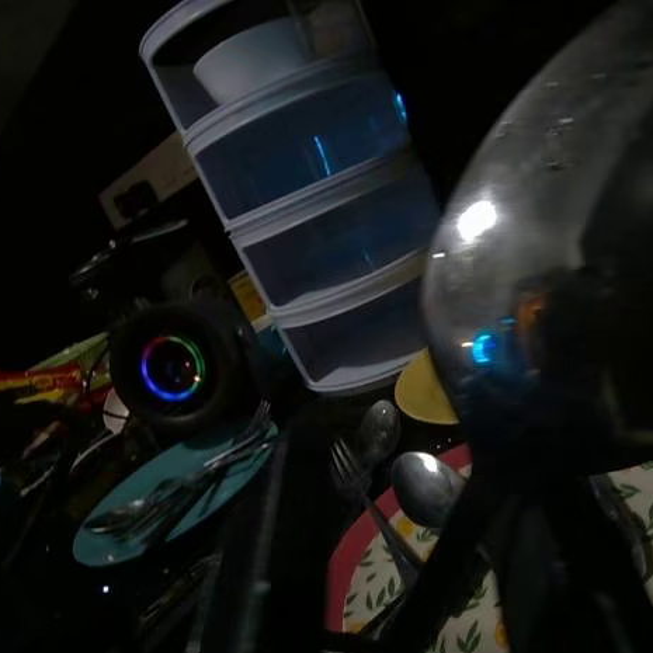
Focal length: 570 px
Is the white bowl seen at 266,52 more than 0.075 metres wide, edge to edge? No.
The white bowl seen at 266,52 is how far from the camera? 52.7 centimetres.
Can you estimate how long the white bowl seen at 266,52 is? 10.8 centimetres.
